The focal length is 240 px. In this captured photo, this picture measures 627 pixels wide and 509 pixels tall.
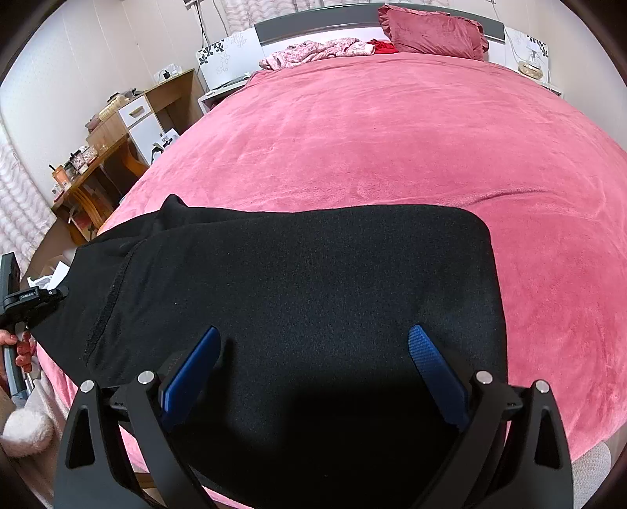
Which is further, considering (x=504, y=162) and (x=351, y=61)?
(x=351, y=61)

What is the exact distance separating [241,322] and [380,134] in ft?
0.889

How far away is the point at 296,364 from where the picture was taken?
10.3cm

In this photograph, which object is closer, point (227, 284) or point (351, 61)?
point (227, 284)

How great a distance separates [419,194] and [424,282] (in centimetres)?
11.4

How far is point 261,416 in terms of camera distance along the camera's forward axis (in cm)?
9.3

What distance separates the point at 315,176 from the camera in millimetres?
239

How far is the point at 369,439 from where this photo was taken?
0.267 ft

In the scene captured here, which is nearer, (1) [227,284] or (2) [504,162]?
(1) [227,284]

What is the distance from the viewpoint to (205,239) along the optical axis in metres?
0.158

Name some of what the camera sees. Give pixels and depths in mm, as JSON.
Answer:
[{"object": "pink bedspread", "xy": [392, 129], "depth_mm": 269}]

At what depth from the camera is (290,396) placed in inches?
3.76

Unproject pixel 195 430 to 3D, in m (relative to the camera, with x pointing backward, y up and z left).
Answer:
(-0.089, -0.084, 0.059)

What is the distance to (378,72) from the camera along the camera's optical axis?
0.486 m

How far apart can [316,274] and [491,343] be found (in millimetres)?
97

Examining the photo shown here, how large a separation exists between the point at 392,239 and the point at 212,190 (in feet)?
0.793

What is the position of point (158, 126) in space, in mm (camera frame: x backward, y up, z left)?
(-1196, 925, 1041)

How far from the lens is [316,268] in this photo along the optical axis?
0.415 feet
